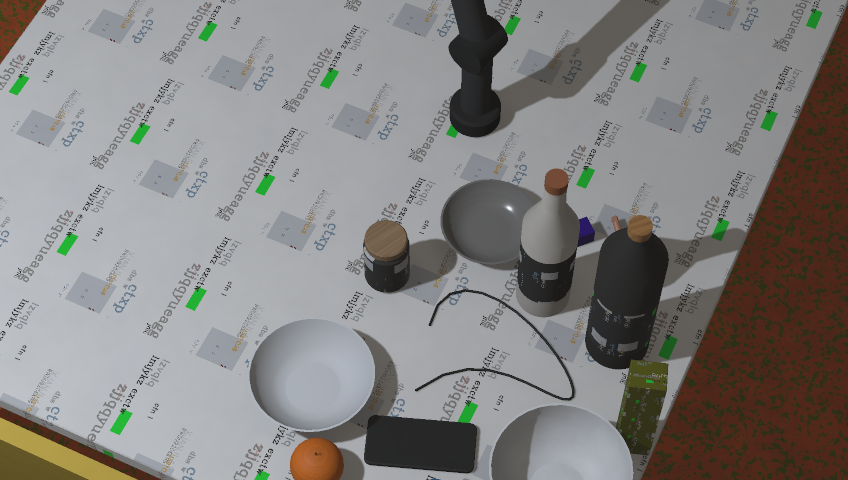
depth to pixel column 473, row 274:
2.51m.
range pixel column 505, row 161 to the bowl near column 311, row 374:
0.44m.
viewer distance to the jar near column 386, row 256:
2.41m.
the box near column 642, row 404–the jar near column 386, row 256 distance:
0.41m.
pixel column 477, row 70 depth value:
2.48m.
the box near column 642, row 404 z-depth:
2.24m.
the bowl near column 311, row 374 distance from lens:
2.43m.
